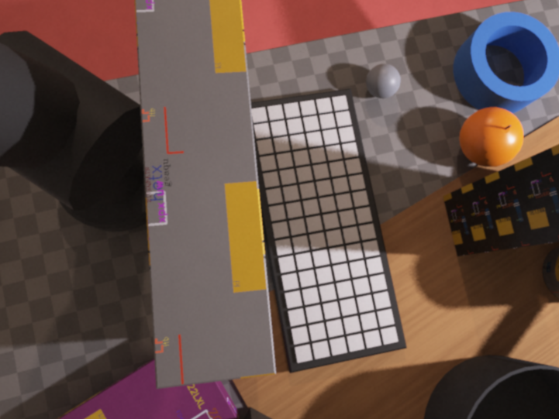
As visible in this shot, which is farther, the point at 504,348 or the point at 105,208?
the point at 504,348

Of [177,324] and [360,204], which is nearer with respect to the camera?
[177,324]

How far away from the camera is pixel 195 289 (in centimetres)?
24.5

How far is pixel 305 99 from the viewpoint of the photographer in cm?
56.8

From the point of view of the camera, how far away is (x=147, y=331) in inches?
20.85

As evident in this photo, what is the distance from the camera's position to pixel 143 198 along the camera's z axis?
20.34 inches

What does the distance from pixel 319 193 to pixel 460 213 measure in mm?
156

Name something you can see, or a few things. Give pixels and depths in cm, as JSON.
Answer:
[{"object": "box", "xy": [529, 201], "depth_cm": 41.4}, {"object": "ball", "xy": [383, 80], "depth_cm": 55.7}]

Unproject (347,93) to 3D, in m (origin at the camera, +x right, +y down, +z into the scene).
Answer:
(0.080, -0.136, 0.573)

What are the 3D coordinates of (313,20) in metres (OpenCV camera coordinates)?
(0.106, -0.588, 1.526)

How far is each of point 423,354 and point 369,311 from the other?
0.081 metres

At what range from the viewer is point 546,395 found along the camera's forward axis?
0.547 meters

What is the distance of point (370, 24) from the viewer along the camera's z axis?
1.540 m

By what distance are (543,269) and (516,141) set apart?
0.512ft

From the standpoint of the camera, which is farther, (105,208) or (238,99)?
(105,208)

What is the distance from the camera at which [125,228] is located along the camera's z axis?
52.3 centimetres

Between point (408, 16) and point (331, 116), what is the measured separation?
1.167 metres

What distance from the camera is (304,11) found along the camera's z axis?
1528 millimetres
